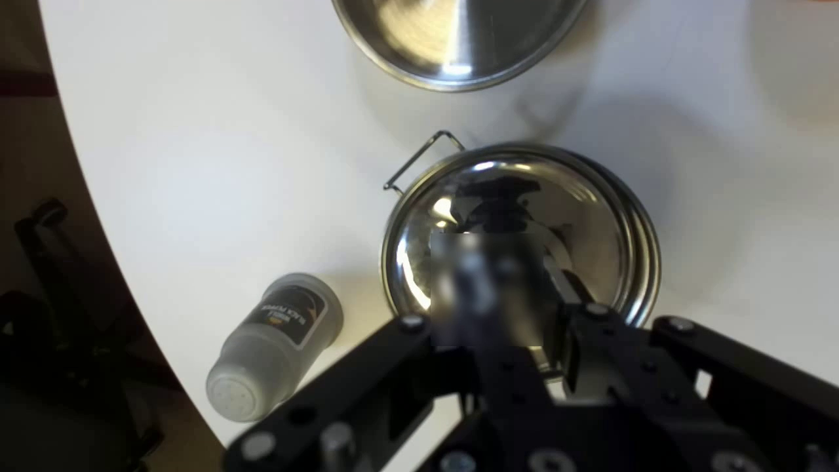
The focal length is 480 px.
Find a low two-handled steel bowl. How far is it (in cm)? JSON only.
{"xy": [449, 44], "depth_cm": 19.1}
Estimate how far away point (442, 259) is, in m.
0.176
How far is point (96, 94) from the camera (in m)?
0.252
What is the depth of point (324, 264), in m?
0.255
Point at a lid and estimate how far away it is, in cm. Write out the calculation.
Position in the image: (564, 200)
Edges: (388, 225), (655, 238)
Size in the image = √((655 − 388)² + (238 − 225)²) = 267 px
Physical size ≈ 9.7 cm
Depth = focal length × physical size / size in the image = 480 × 9.7 / 267 = 17.4 cm
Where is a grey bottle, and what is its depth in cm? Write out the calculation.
Position in the image: (292, 325)
Edges: (222, 414), (324, 283)
Size in the image = √((324 − 222)² + (414 − 283)²) = 166 px
Physical size ≈ 8.0 cm
Depth = focal length × physical size / size in the image = 480 × 8.0 / 166 = 23.1 cm
